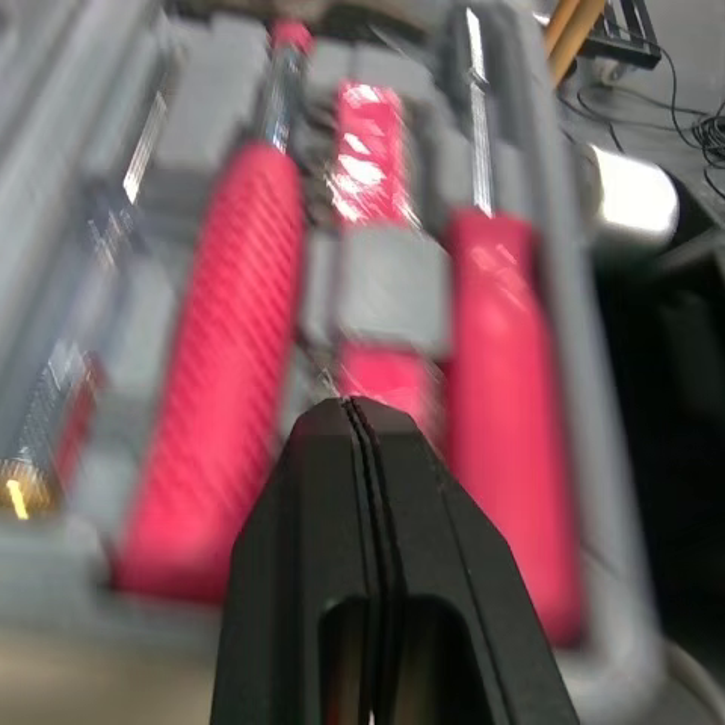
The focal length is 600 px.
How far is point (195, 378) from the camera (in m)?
0.107
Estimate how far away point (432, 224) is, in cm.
14.7
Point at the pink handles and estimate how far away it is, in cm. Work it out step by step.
Pixel: (231, 346)
Endpoints: (184, 300), (294, 329)
Size in the image = sqrt((294 - 184)^2 + (329 - 300)^2) = 114 px
Physical size: about 2.2 cm
Distance from the camera = focal length * physical size / size in the image = 600 * 2.2 / 114 = 11.6 cm
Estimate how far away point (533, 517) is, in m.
0.105
